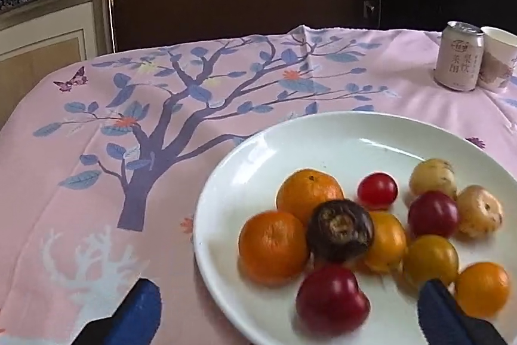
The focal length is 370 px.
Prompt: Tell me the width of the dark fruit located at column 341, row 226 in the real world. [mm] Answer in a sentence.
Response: For the dark fruit located at column 341, row 226, the width is 38 mm.

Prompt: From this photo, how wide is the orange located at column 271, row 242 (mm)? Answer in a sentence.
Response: A gripper closing on the orange located at column 271, row 242 needs an opening of about 41 mm.

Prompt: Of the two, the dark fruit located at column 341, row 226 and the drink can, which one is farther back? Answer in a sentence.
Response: For the dark fruit located at column 341, row 226 versus the drink can, the deeper object is the drink can.

